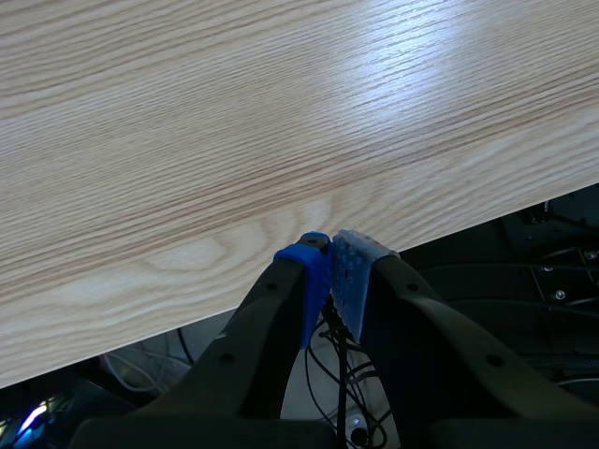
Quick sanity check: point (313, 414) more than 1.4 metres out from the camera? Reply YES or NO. NO
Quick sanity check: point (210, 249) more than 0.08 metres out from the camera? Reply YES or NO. YES
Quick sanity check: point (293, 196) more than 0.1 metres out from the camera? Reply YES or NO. YES
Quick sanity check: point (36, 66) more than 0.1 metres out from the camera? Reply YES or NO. YES
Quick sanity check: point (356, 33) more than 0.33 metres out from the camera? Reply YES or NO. NO
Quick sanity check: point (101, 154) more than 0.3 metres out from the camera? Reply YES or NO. NO
